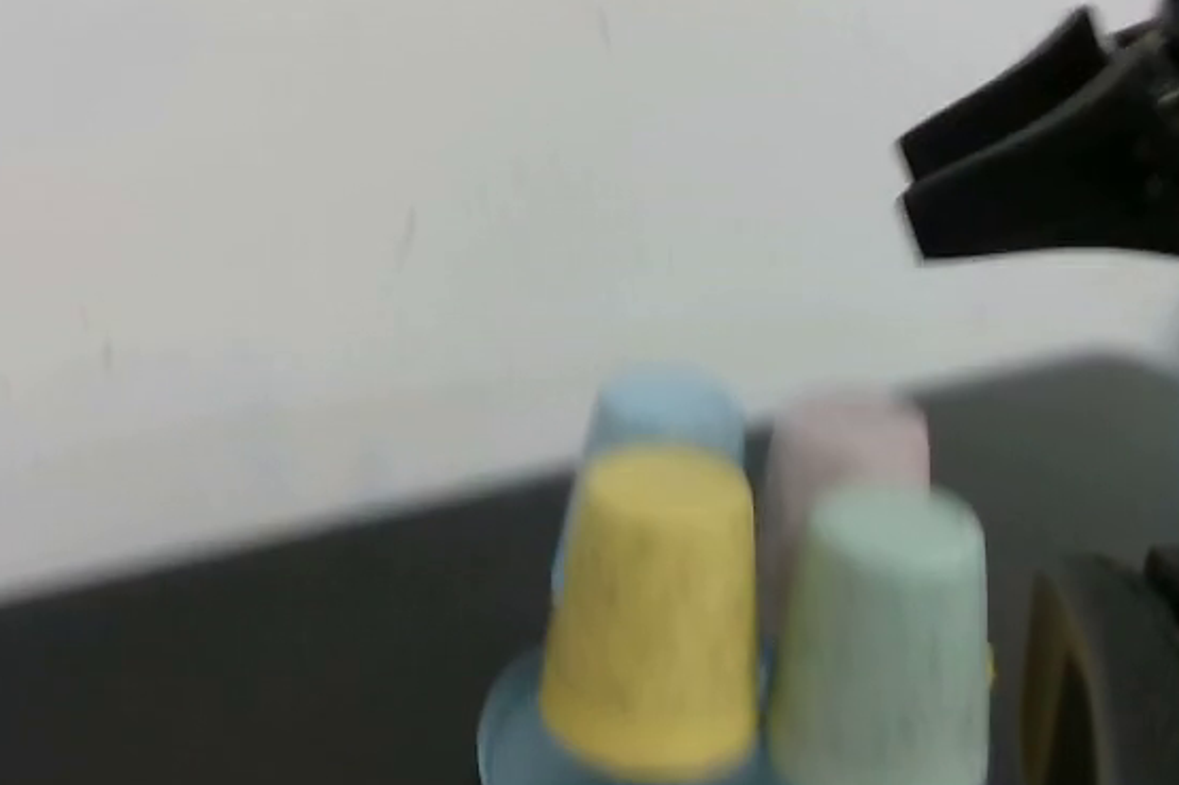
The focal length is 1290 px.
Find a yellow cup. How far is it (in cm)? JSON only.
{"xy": [648, 669], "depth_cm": 37.7}
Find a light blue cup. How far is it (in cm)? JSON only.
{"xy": [648, 403], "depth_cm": 47.7}
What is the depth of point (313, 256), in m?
0.603
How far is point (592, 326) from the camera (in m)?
0.727
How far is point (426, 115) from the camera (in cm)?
61.4
